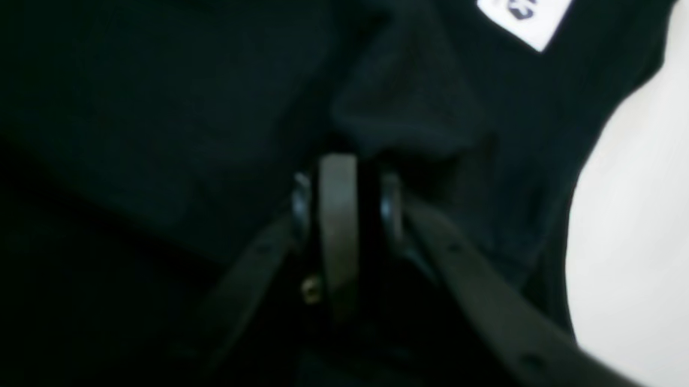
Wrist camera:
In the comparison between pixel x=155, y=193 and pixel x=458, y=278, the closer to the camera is pixel x=458, y=278.
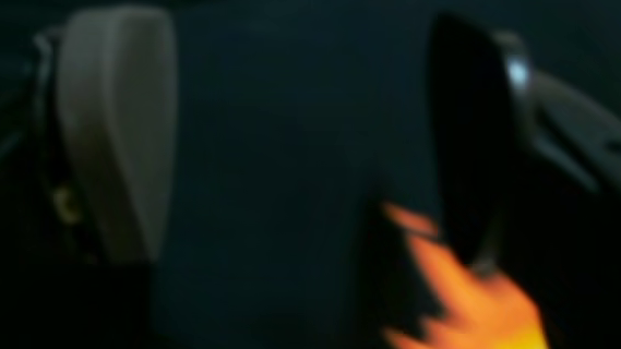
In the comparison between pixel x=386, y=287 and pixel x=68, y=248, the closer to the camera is pixel x=68, y=248.
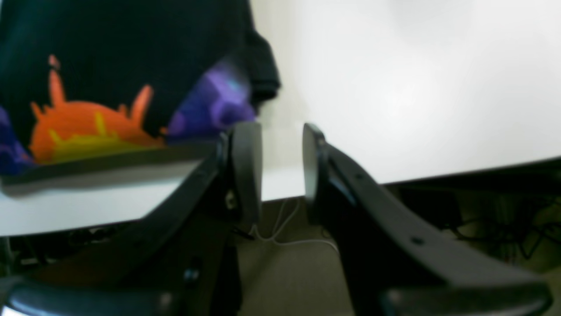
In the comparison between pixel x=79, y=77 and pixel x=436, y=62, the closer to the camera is pixel x=79, y=77.
